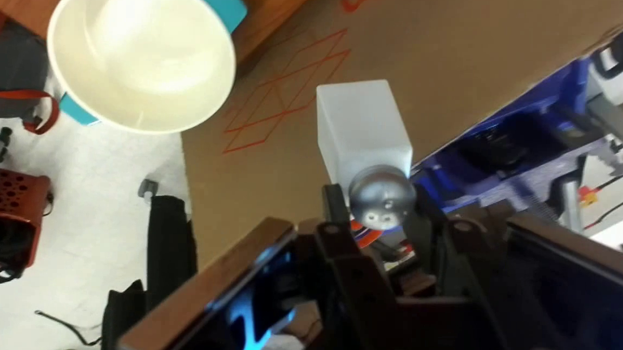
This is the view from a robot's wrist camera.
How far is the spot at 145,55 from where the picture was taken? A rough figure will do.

34 cm

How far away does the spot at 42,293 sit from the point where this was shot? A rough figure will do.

173 cm

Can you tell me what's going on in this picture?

A dark gripper reaches over a brown cardboard surface with red lines drawn on it, with a white block-like object and a shiny silver rounded piece near its jaws. A round, cream-coloured container is at the upper left. The surroundings look cluttered, with a pale floor, a reddish-brown basket on the left and blue items on the right.

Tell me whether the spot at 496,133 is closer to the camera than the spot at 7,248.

Yep

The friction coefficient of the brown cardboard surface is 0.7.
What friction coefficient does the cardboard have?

The cardboard's friction coefficient is 0.7.

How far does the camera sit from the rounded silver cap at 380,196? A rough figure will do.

15 cm

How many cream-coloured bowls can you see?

Just one.

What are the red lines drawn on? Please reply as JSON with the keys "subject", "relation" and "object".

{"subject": "red lines", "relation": "on", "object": "brown cardboard surface"}

